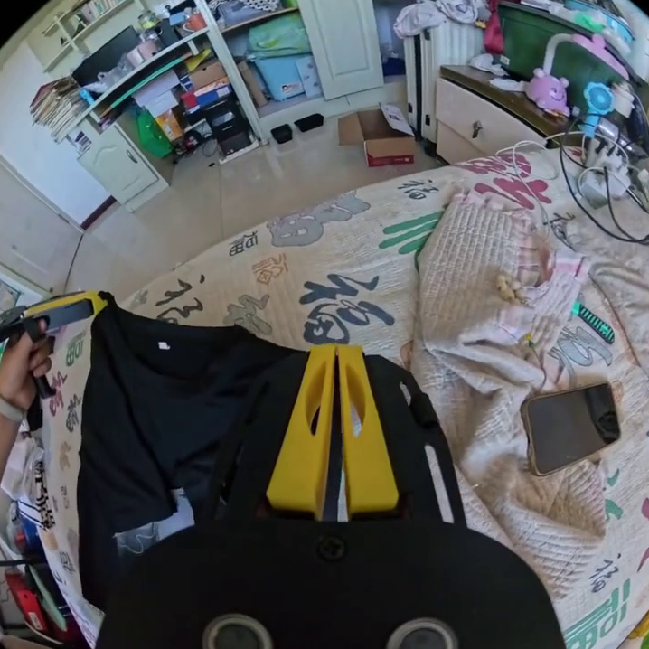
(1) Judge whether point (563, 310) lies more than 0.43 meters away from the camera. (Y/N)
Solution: N
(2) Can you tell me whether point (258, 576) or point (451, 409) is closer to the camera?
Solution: Point (258, 576)
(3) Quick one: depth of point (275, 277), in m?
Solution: 0.344 meters
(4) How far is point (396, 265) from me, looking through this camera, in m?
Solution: 0.312 meters
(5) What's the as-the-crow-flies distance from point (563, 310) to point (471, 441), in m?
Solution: 0.204 meters
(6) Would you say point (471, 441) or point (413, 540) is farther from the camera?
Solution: Point (471, 441)
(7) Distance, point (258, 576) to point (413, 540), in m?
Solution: 0.034 meters
